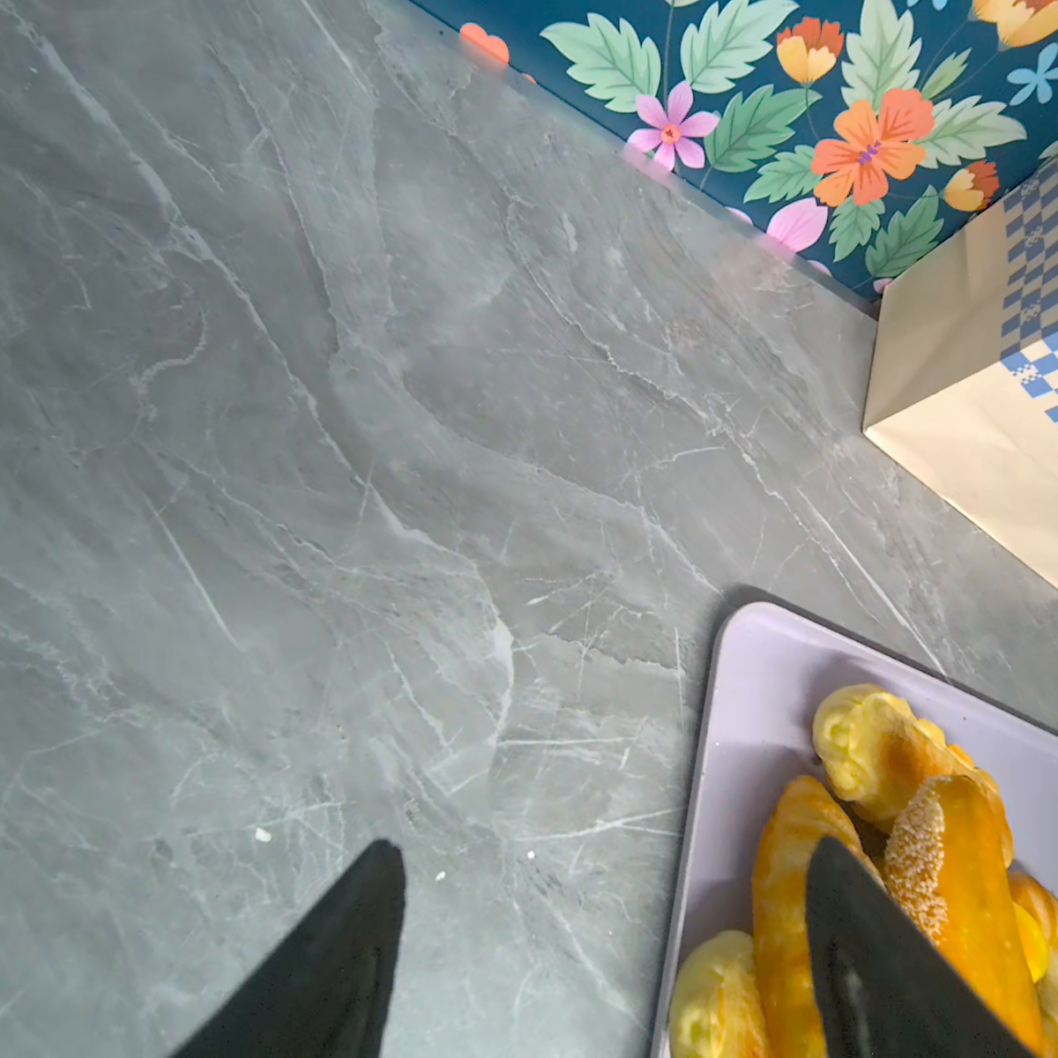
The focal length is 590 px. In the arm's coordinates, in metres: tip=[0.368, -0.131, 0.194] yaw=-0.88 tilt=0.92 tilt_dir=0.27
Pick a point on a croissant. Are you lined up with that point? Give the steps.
Croissant: pixel (718, 979)
Going straight down, the gripper lands at: (400, 807)
Gap right in the image ~ 0.132 m
Gap up in the image ~ -0.066 m
Image right, in the arm's axes = (cos(yaw), sin(yaw)) = (cos(-0.88), sin(-0.88)) = (0.637, -0.771)
Image up, in the arm's axes = (-sin(yaw), cos(yaw)) = (0.771, 0.637)
Move = gap right * image right + gap up * image up = 0.132 * (0.637, -0.771) + (-0.066) * (0.771, 0.637) = (0.033, -0.144) m
Goal = tip + move = (0.368, -0.131) + (0.033, -0.144) = (0.401, -0.275) m
Length of the move = sqrt(0.033**2 + (-0.144)**2) = 0.148 m
Lined up (within 0.02 m)? 0.148 >= 0.02, so no
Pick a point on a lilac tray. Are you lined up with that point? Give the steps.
Lilac tray: pixel (782, 659)
Going straight down, the gripper lands at: (400, 807)
Gap right in the image ~ 0.209 m
Gap up in the image ~ 0.070 m
Image right, in the arm's axes = (cos(yaw), sin(yaw)) = (cos(-0.88), sin(-0.88)) = (0.637, -0.771)
Image up, in the arm's axes = (-sin(yaw), cos(yaw)) = (0.771, 0.637)
Move = gap right * image right + gap up * image up = 0.209 * (0.637, -0.771) + 0.070 * (0.771, 0.637) = (0.187, -0.117) m
Goal = tip + move = (0.368, -0.131) + (0.187, -0.117) = (0.555, -0.248) m
Length of the move = sqrt(0.187**2 + (-0.117)**2) = 0.221 m
Lined up (within 0.02 m)? 0.221 >= 0.02, so no
